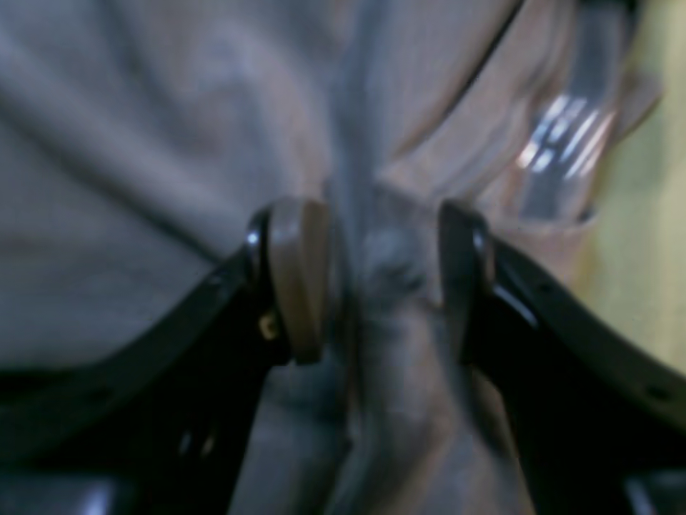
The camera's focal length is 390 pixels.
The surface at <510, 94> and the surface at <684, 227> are 0.102 meters apart.
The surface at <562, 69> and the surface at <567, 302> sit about 0.160 meters from each other.
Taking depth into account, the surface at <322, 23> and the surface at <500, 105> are 0.087 meters apart.
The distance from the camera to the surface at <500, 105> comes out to 0.168 meters.
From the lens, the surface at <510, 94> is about 0.170 meters away.
